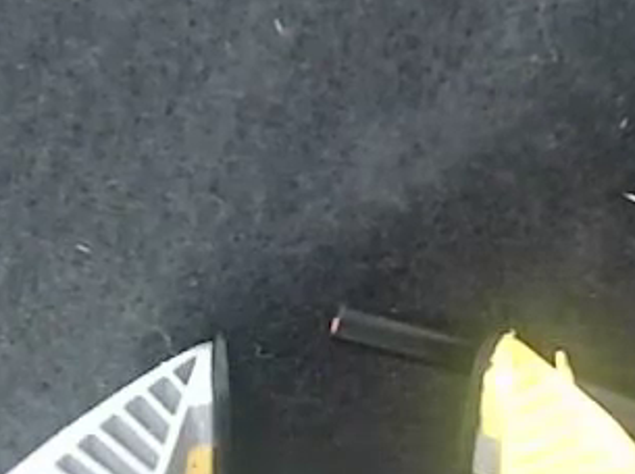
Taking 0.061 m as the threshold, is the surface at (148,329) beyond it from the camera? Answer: Yes.
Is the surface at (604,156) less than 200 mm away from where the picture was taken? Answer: Yes.
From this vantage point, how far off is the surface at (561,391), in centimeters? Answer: About 10.5 cm.
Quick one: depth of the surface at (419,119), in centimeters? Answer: About 10.8 cm.
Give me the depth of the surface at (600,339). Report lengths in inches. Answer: About 4.5 in.
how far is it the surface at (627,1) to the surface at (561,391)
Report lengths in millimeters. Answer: About 44 mm.
